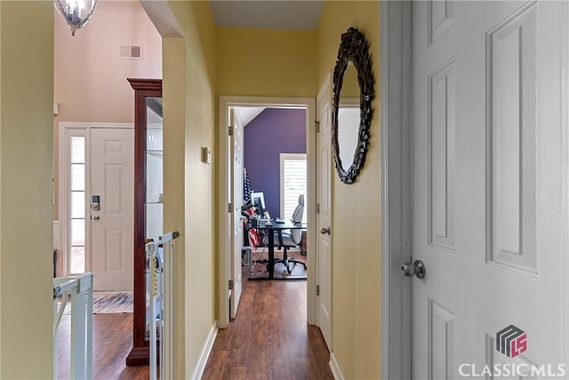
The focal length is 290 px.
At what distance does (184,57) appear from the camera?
5.34 ft

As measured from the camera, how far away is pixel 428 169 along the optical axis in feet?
3.36

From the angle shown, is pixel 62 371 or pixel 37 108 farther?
pixel 62 371

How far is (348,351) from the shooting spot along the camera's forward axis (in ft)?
5.41

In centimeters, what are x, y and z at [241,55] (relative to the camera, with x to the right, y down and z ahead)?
(-41, -127, 271)

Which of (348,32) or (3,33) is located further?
(348,32)

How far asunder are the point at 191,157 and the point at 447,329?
1562mm

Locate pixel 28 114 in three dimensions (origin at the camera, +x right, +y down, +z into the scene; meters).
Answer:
(-0.55, -0.16, 0.61)

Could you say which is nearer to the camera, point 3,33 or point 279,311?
point 3,33

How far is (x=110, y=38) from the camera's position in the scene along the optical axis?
3.56 metres

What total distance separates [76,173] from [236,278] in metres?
2.44

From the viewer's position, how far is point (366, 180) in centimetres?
138

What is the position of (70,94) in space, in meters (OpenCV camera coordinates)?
(-2.66, -1.18, 3.56)

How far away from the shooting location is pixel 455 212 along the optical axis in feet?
2.88

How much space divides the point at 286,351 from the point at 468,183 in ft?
6.31

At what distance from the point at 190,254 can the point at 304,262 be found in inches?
135

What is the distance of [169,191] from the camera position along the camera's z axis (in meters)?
1.62

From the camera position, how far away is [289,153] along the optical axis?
613 centimetres

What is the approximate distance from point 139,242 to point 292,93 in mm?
1826

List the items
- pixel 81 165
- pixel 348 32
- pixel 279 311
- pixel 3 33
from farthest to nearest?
pixel 81 165 → pixel 279 311 → pixel 348 32 → pixel 3 33

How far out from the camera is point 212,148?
8.27 ft

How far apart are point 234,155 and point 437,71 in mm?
2204

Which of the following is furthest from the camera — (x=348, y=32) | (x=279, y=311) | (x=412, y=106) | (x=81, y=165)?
(x=81, y=165)
